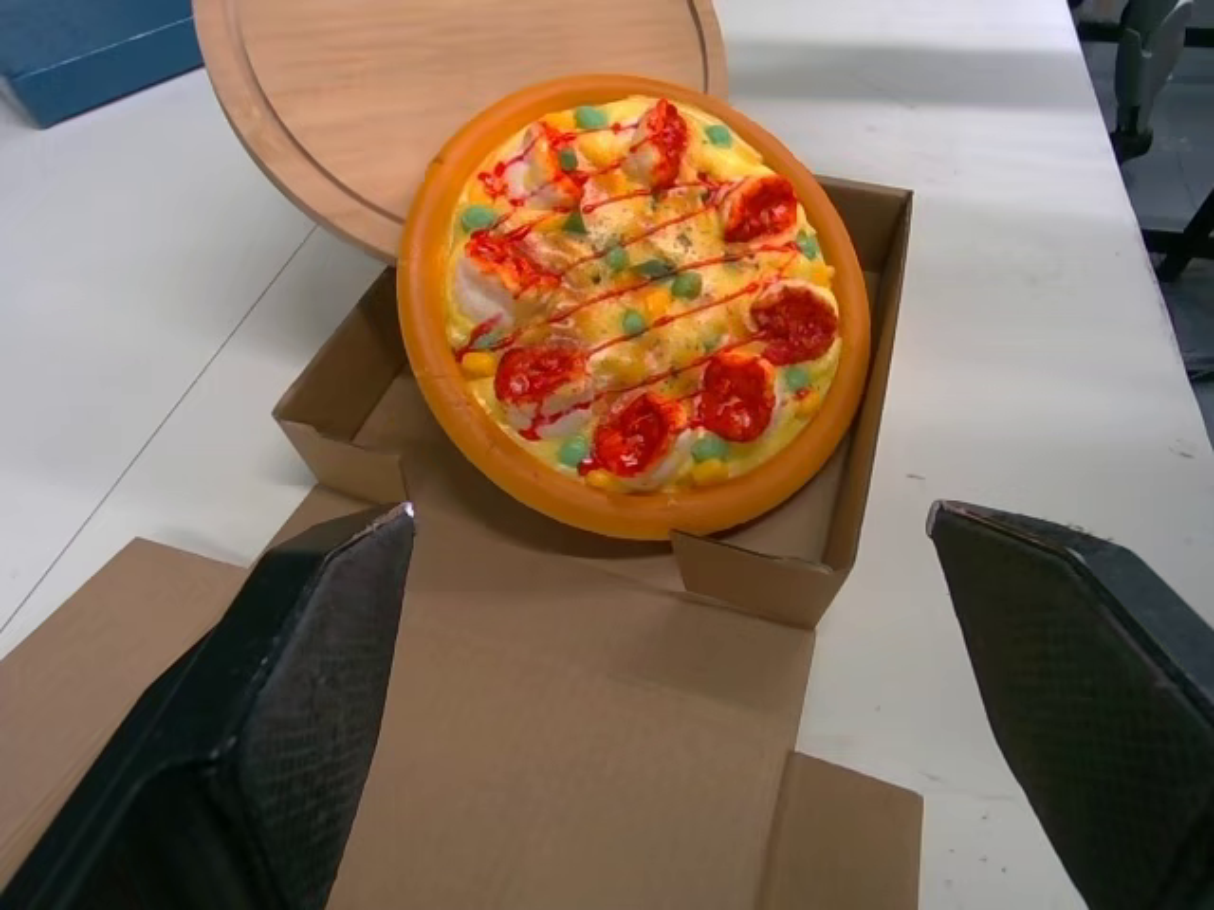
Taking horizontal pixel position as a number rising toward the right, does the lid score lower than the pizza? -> Yes.
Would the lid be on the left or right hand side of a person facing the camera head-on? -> Right.
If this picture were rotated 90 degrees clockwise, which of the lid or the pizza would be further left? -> The pizza.
